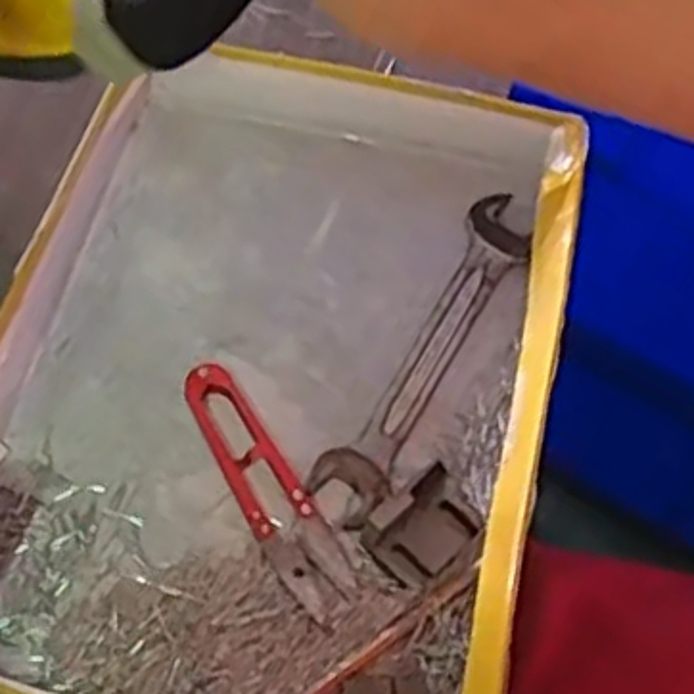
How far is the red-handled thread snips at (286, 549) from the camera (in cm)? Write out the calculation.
Opposite edges: (188, 372), (338, 604)
Physical size across the line of sight ≈ 10.9 cm
Apparent size = √((338 - 188)² + (604 - 372)²) = 276 px
Focal length ≈ 1080 px
Distance from the camera = focal length × physical size / apparent size = 1080 × 10.9 / 276 = 42.7 cm
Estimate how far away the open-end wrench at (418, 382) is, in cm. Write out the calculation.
Opposite edges: (517, 231), (338, 525)
Physical size across the line of sight ≈ 14.6 cm
Apparent size = √((517 - 338)² + (525 - 231)²) = 344 px
Distance from the camera = focal length × physical size / apparent size = 1080 × 14.6 / 344 = 45.8 cm
